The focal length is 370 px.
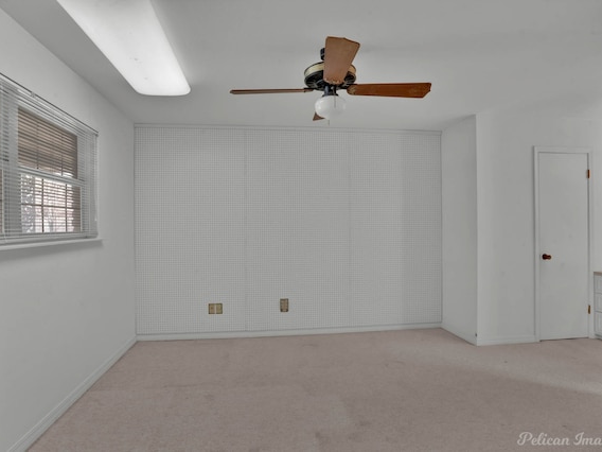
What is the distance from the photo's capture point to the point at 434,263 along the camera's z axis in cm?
430

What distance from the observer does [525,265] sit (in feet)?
12.4

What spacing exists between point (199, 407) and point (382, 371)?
1.48 meters

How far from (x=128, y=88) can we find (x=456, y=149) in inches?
128

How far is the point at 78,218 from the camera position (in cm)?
271

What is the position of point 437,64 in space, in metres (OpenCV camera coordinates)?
(0.93, -1.10, 2.52)

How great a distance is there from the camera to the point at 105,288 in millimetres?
3088

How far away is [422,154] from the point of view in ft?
14.0

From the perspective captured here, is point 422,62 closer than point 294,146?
Yes

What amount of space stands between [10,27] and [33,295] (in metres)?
1.45

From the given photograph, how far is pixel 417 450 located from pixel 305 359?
4.74ft

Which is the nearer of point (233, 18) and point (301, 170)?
point (233, 18)

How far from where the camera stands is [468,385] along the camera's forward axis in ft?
9.20

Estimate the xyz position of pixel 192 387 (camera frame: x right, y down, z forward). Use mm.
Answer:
(-821, 1221, 2762)

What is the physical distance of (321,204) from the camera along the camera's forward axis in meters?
4.11

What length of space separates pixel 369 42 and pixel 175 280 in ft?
9.73

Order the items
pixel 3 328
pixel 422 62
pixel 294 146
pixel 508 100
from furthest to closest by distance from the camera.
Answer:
pixel 294 146, pixel 508 100, pixel 422 62, pixel 3 328

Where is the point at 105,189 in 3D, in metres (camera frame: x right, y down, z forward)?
(-1.67, -0.31, 3.12)

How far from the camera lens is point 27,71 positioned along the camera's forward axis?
2.04 meters

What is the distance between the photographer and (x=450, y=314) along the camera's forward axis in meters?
4.14

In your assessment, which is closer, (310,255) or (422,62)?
(422,62)

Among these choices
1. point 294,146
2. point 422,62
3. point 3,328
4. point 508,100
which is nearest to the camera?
point 3,328

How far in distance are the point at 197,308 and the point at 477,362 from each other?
9.08ft
